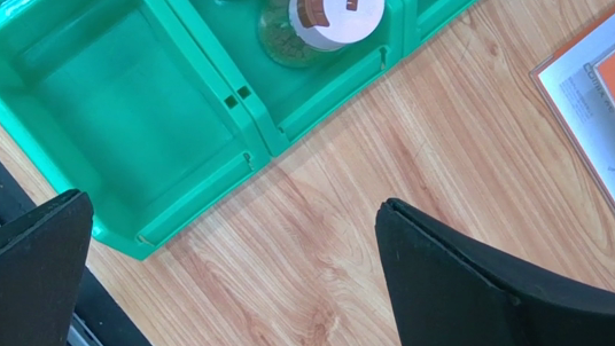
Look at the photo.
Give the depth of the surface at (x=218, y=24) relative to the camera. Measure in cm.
It's roughly 36.1 cm from the lens.

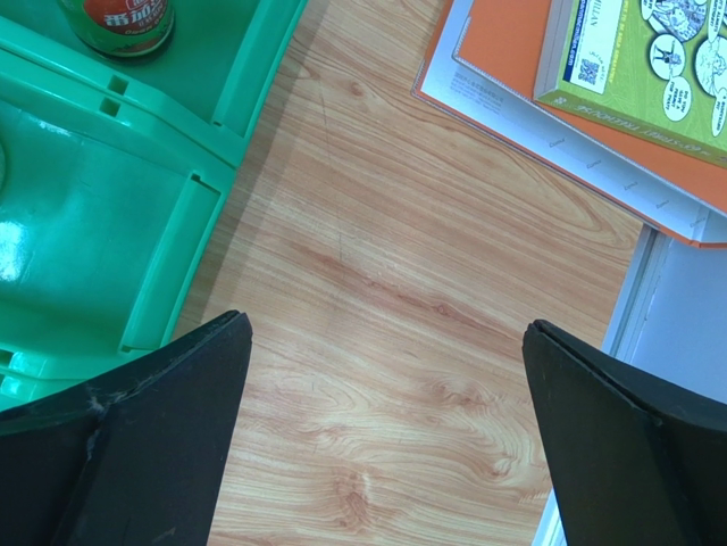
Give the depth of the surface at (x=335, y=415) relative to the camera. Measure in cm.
It's roughly 32.7 cm from the lens.

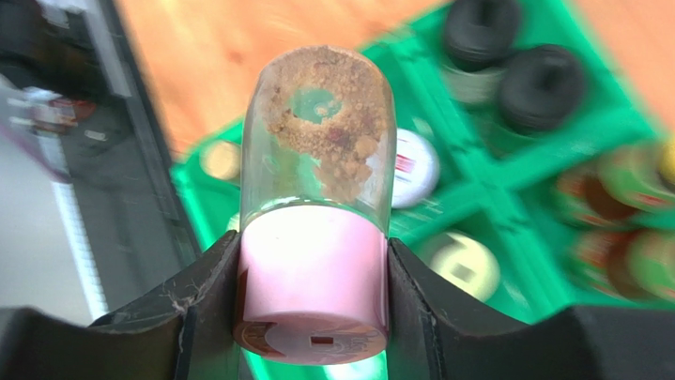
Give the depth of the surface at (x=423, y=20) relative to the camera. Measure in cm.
It's roughly 38.6 cm from the lens.

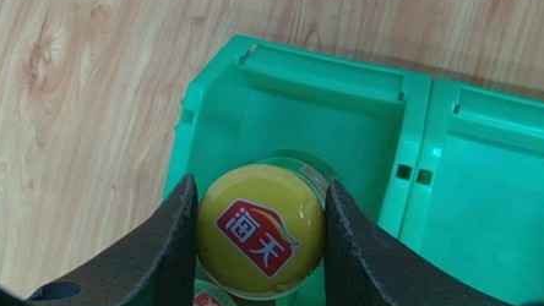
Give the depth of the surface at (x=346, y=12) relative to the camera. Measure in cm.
It's roughly 33.9 cm from the lens.

